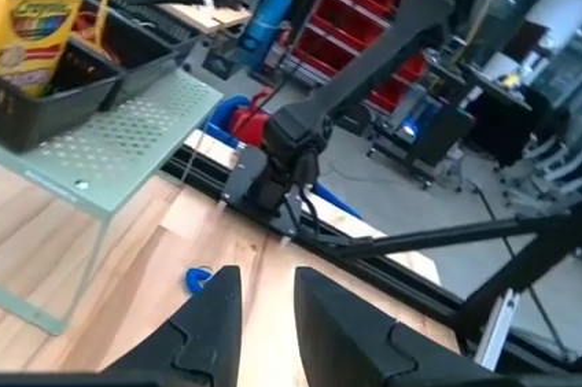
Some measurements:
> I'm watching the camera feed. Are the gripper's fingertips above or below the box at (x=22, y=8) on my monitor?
Below
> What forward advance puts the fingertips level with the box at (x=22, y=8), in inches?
Approx. 8.0 inches
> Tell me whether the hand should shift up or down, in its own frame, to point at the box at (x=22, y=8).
Up
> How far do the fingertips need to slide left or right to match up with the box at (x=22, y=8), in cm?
Left 13.9 centimeters
